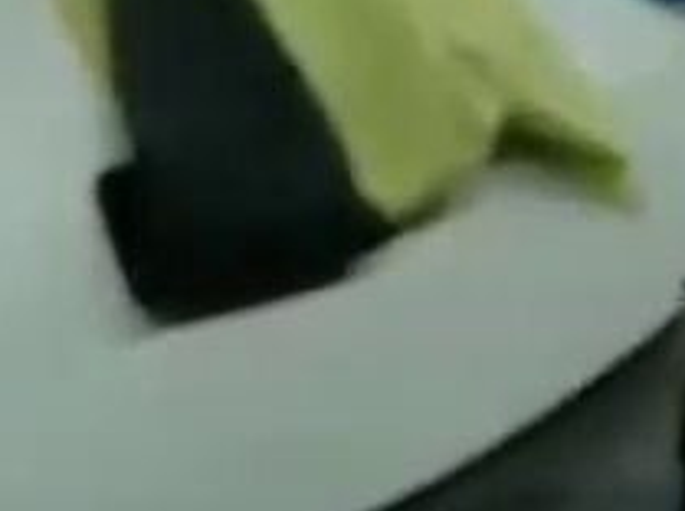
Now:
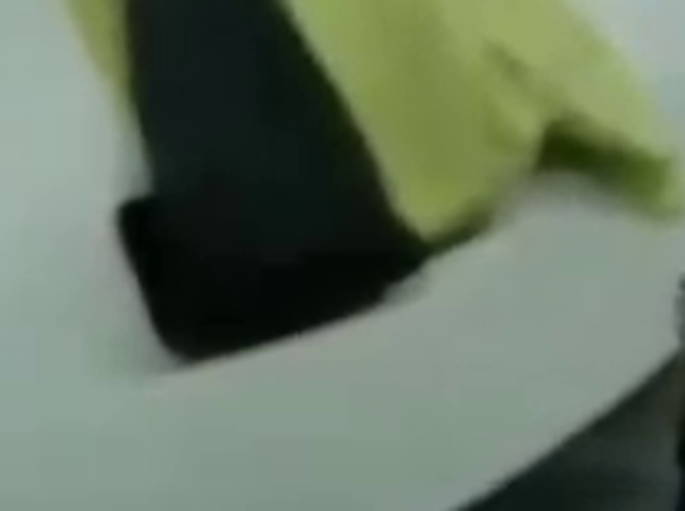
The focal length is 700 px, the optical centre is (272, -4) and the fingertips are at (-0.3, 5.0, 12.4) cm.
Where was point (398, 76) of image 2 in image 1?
[364, 68]
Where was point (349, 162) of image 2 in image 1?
[317, 144]
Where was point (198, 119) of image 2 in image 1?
[174, 99]
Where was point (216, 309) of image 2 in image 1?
[189, 279]
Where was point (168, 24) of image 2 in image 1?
[147, 13]
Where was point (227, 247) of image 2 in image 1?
[202, 219]
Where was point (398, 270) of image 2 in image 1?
[362, 246]
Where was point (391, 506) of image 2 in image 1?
[353, 477]
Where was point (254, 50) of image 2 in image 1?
[227, 38]
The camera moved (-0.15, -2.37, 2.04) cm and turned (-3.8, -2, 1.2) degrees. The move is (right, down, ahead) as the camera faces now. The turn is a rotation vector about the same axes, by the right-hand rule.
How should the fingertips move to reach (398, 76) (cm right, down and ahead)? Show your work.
In image 1: (364, 68)
Lens distortion: small
With the camera's turn undone = (364, 68) rotated by (3.8, 2, -1.2) degrees = (390, 19)
Disparity in y = 19 - 76 = -57 px
Pixels from centre = 19 - (-4) = 23 px
Depth = (focal length * move down - pixels from centre * move ahead) / disparity = (700 * (-2.37) - 23 * 2.04) / (-57) = (-1659 - 46.92) / (-57) = -1705.92 / (-57) = 29.9 cm
Right of the camera = (x - centre x) * depth / focal length = (398 - 272) * 29.9 / 700 = 5.4 cm
Down from the camera = (y - centre y) * depth / focal length = (76 - (-4)) * 29.9 / 700 = 3.4 cm
Offset = (right, down, depth) - fingertips = (5.4, 3.4, 29.9) - (-0.3, 5.0, 12.4) = (5.7, -1.6, 17.5) cm
Is that point where the fingertips would close? no
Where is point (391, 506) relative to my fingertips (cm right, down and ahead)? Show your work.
In image 1: (353, 477)
Lens distortion: too large to triangulate
Depth by eye ≈ 20.4 cm
Right of the camera ≈ 4.4 cm
Down from the camera ≈ 18.8 cm
Offset = (right, down, depth) - fingertips = (4.4, 18.8, 20.4) - (-0.3, 5.0, 12.4) = (4.7, 13.8, 8.0) cm
Is that point where the fingertips would close? no
